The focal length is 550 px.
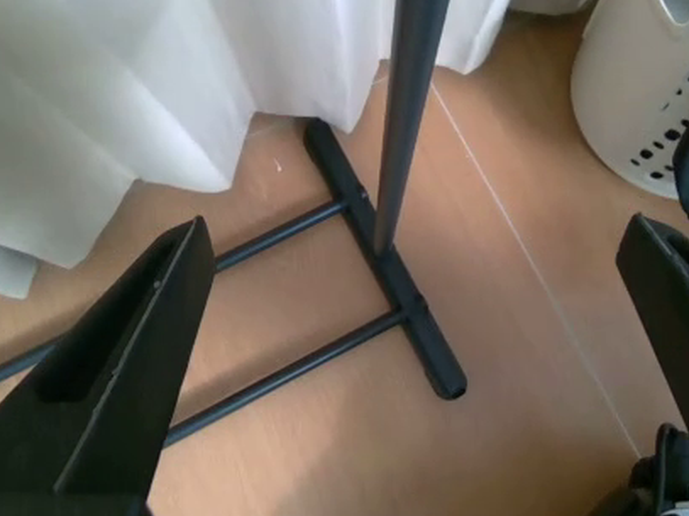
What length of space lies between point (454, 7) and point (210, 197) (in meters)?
0.394

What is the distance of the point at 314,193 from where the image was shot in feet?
2.517

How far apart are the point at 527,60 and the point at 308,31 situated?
415 millimetres

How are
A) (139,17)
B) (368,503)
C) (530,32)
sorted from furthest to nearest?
1. (530,32)
2. (368,503)
3. (139,17)

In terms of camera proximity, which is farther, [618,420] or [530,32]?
[530,32]

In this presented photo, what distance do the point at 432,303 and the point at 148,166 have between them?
39.1 centimetres

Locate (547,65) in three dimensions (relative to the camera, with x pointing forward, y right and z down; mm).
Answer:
(806, 301, -287)

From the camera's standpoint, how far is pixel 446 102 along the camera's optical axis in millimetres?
797

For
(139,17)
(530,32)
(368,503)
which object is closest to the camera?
(139,17)

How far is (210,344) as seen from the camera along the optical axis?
2.373 ft

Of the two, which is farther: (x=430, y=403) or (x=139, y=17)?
(x=430, y=403)

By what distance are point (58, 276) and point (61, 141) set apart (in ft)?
0.759

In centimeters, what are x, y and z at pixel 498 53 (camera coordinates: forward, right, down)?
(81.0, 22.8, -30.5)

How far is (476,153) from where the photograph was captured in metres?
0.778

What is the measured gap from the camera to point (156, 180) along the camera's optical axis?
72.3 cm

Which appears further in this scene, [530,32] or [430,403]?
[530,32]

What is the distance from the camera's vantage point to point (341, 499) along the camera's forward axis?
26.80 inches

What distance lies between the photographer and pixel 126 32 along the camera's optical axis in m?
0.427

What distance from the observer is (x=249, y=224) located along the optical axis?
0.758 metres

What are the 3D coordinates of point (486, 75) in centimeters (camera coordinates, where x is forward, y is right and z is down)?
(80.4, 20.9, -26.9)

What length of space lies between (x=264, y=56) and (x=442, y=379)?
1.411ft

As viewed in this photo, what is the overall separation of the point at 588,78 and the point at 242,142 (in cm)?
45.9

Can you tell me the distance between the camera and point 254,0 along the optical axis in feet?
1.699
